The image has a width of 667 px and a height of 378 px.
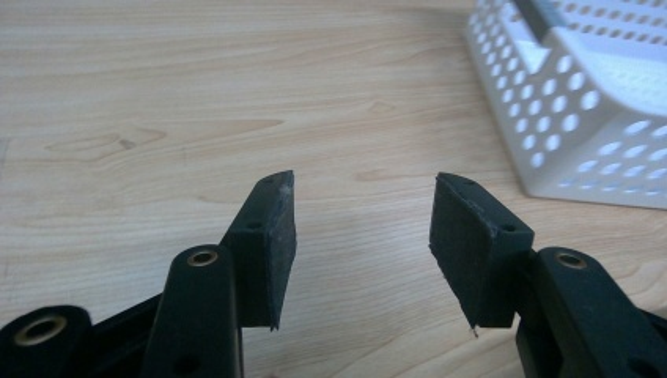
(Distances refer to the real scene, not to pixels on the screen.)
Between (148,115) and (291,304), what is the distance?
0.149 m

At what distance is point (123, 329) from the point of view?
0.063m

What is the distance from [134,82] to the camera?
228 millimetres

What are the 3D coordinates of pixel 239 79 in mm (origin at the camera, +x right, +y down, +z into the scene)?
(-67, -78, 244)

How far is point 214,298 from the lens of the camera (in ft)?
0.197

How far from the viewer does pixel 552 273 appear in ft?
0.214

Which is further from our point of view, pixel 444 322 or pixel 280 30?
pixel 280 30

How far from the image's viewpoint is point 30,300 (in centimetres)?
14.6

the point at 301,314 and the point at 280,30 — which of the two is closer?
the point at 301,314

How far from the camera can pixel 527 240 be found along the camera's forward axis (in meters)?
0.074

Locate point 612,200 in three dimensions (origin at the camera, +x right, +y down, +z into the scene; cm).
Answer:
(17.8, 0.7, 21.6)

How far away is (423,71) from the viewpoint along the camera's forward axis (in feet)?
0.917

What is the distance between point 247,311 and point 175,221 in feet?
0.378

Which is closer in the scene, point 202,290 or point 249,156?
point 202,290

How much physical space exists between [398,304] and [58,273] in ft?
0.519

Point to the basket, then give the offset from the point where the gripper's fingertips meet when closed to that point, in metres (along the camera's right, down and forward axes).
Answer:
(578, 101), offset (0.120, -0.054, 0.066)

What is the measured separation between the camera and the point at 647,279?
19.5 cm

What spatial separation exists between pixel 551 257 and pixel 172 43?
0.280 m
